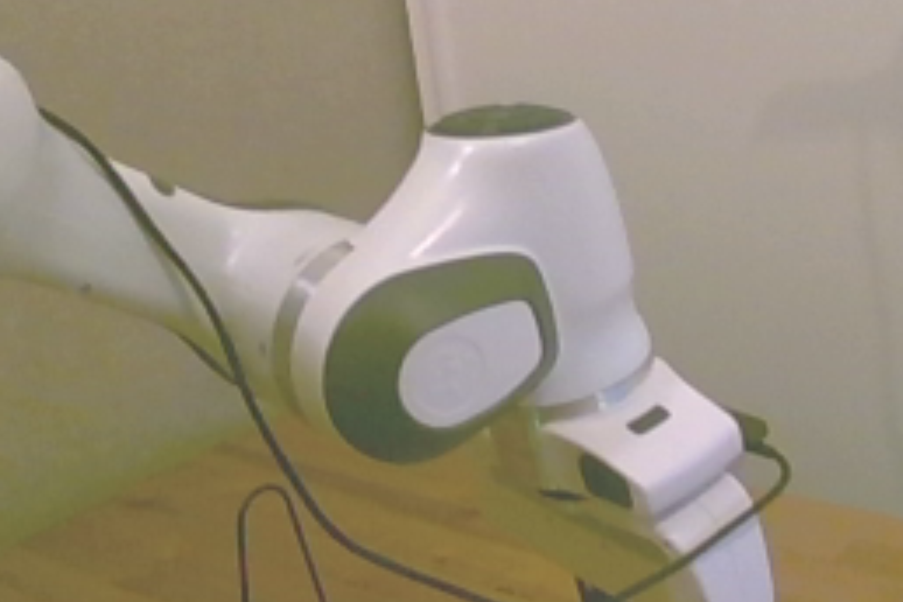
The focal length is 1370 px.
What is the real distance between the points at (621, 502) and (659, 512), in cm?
1.8
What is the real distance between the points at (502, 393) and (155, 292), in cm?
16.7
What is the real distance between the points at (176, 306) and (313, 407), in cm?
10.1
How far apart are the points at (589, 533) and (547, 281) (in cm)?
15.1
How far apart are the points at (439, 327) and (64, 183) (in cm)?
16.8
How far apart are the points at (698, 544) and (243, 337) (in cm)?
22.3
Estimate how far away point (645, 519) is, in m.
0.617
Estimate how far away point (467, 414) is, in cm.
57.3
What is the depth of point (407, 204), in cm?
58.5
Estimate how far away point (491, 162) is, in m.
0.587
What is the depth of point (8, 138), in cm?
46.5
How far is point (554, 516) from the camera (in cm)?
70.2
